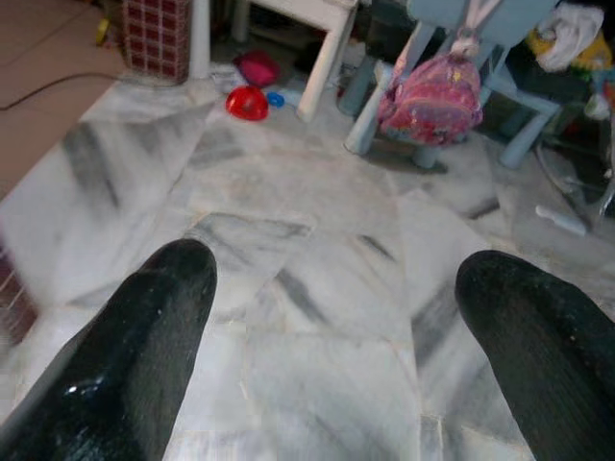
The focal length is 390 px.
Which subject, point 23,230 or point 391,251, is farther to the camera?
point 391,251

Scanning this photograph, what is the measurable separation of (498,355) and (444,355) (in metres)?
0.923

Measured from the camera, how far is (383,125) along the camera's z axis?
115.5 cm

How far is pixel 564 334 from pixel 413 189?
128.2 cm

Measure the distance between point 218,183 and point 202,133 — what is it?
0.727 feet

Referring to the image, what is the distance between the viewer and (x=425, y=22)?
1038 mm

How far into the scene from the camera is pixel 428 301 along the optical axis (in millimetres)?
1016

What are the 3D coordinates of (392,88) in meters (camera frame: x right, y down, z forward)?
(0.219, -0.392, 1.100)

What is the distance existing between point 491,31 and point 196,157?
87.4 cm

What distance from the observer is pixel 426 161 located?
1387 mm

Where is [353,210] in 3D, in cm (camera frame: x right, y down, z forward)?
(11.5, -5.4, 115.6)

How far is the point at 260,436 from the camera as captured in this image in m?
0.715

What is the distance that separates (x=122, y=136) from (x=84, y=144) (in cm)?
9.9

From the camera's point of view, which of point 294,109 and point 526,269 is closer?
point 526,269

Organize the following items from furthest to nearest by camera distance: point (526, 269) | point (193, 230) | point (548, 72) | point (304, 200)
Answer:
1. point (548, 72)
2. point (304, 200)
3. point (193, 230)
4. point (526, 269)

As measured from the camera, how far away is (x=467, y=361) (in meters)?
0.936

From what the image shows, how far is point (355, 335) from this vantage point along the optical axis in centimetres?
89.7

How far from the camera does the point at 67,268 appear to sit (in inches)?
31.91

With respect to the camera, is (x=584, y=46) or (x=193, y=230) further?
(x=584, y=46)

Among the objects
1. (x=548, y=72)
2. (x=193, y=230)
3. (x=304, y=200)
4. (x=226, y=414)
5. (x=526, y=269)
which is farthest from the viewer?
(x=548, y=72)

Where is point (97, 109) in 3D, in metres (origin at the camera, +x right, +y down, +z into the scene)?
(-0.623, -0.343, 1.128)

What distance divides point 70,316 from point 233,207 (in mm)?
443

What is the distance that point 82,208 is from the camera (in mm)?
906
